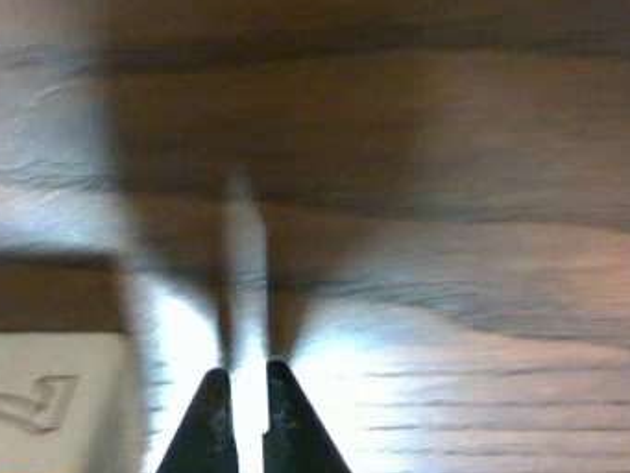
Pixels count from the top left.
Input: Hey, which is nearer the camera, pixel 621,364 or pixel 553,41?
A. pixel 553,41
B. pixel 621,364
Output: A
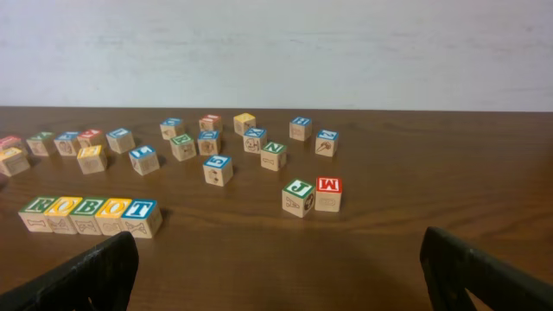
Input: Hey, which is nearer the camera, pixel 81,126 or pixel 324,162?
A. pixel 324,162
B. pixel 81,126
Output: A
